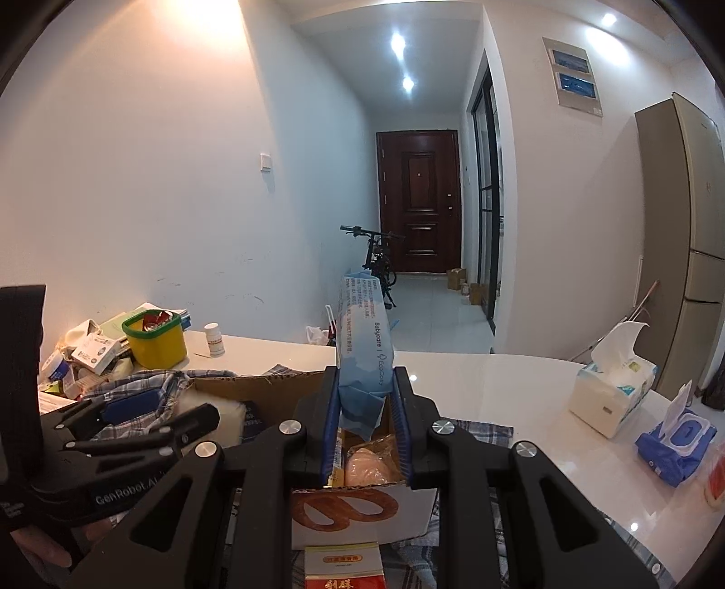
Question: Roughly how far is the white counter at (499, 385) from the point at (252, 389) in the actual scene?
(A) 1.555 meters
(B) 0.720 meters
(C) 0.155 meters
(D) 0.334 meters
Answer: D

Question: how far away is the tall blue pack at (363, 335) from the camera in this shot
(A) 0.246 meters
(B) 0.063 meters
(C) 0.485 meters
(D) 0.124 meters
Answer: D

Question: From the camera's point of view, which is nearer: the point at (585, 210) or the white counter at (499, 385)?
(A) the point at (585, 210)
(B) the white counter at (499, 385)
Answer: B

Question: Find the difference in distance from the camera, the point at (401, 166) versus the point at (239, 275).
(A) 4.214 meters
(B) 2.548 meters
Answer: B

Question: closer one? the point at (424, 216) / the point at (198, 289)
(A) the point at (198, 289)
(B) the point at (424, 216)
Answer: A

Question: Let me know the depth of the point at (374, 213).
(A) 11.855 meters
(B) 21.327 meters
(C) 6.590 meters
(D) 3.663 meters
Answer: D

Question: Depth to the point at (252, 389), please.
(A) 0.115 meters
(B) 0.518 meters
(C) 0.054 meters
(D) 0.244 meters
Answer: D

